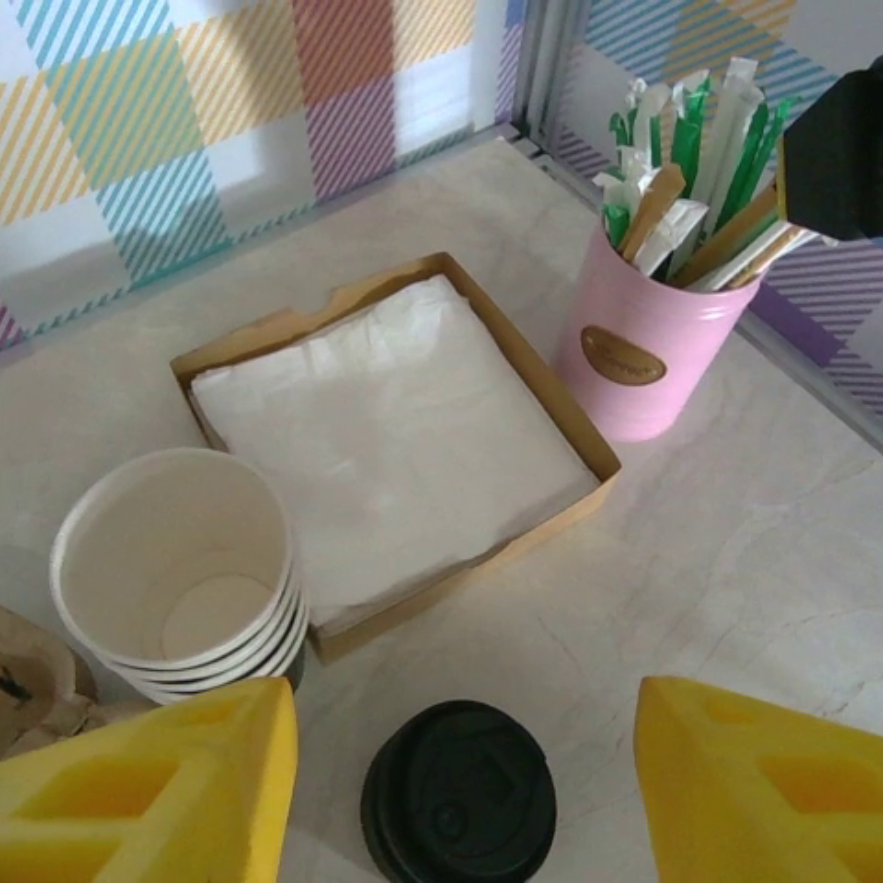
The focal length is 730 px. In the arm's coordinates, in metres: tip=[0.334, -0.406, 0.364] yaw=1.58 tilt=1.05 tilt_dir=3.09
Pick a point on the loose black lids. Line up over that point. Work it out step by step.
Loose black lids: pixel (435, 817)
Where the gripper would land: (398, 868)
Error right in the image ~ 0.015 m
Error up in the image ~ 0.020 m
Image right, in the arm's axes = (cos(yaw), sin(yaw)) = (cos(1.58), sin(1.58)) = (-0.009, 1.000)
Image up, in the arm's axes = (-sin(yaw), cos(yaw)) = (-1.000, -0.009)
Move = error right * image right + error up * image up = 0.015 * (-0.009, 1.000) + 0.020 * (-1.000, -0.009) = (-0.020, 0.015) m
Target = tip + move = (0.334, -0.406) + (-0.020, 0.015) = (0.314, -0.391) m
Length of the move = sqrt((-0.020)**2 + 0.015**2) = 0.025 m
Lined up before the move (within 0.02 m)? 0.025 >= 0.02, so no
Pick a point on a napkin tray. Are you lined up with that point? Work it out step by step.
Napkin tray: pixel (470, 576)
Where the gripper would land: (398, 868)
Error right in the image ~ 0.038 m
Error up in the image ~ 0.155 m
Image right, in the arm's axes = (cos(yaw), sin(yaw)) = (cos(1.58), sin(1.58)) = (-0.009, 1.000)
Image up, in the arm's axes = (-sin(yaw), cos(yaw)) = (-1.000, -0.009)
Move = error right * image right + error up * image up = 0.038 * (-0.009, 1.000) + 0.155 * (-1.000, -0.009) = (-0.155, 0.037) m
Target = tip + move = (0.334, -0.406) + (-0.155, 0.037) = (0.179, -0.369) m
Length of the move = sqrt((-0.155)**2 + 0.037**2) = 0.159 m
Lined up (within 0.02 m)? 0.159 >= 0.02, so no
